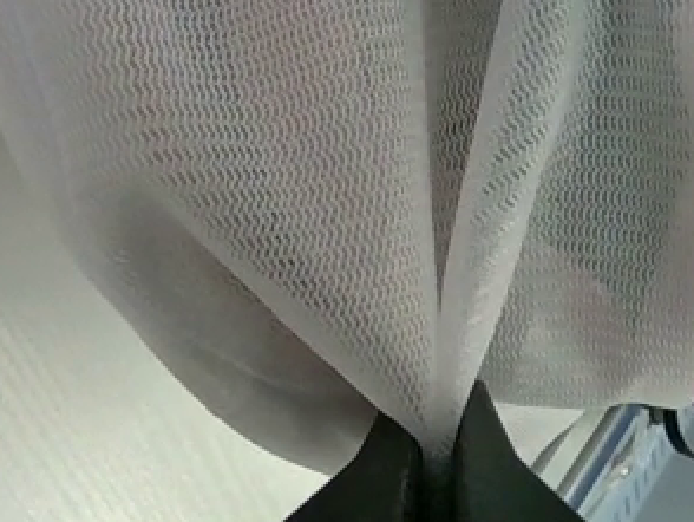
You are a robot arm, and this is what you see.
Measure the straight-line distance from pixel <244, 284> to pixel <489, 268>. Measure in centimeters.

3.4

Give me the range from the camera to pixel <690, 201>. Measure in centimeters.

11.5

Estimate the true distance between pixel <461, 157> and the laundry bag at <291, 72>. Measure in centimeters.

2.4

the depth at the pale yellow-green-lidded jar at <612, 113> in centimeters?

Not in view.

